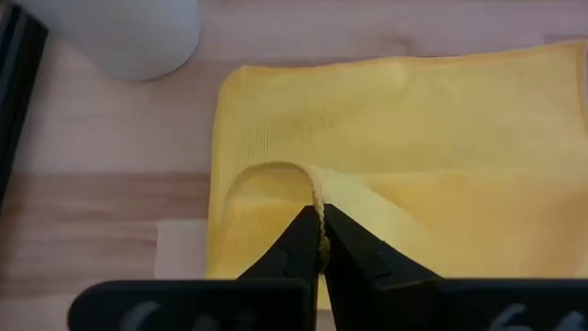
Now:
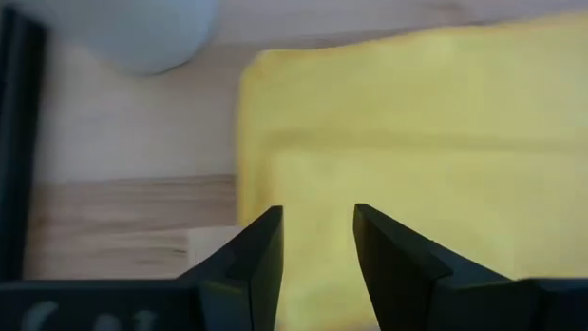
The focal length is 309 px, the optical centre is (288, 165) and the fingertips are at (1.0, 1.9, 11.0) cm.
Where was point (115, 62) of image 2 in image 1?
[108, 66]
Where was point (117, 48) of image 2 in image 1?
[112, 50]
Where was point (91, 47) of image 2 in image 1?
[88, 50]
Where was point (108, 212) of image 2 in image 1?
[84, 203]
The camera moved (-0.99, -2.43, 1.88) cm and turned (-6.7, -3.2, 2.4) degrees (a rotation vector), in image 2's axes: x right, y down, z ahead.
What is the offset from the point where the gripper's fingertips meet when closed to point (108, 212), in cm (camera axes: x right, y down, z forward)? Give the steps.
In image 1: (84, 203)
Lens distortion: small
Corrected for the turn = (84, 203) rotated by (6.7, 3.2, -2.4) degrees = (110, 174)
Disparity in y = 174 - 212 = -38 px
Pixels from centre = 174 - 165 = 9 px
Depth = (focal length * move down - pixels from centre * move ahead) / disparity = (309 * (-2.43) - 9 * 1.88) / (-38) = (-750.87 - 16.92) / (-38) = -767.79 / (-38) = 20.2 cm
Right of the camera = (x - centre x) * depth / focal length = (108 - 288) * 20.2 / 309 = -11.8 cm
Down from the camera = (y - centre y) * depth / focal length = (212 - 165) * 20.2 / 309 = 3.1 cm
From the fingertips = (right, down, depth) - fingertips = (-11.8, 3.1, 20.2) - (1.0, 1.9, 11.0) = (-12.8, 1.2, 9.2) cm
Between the fingers? no
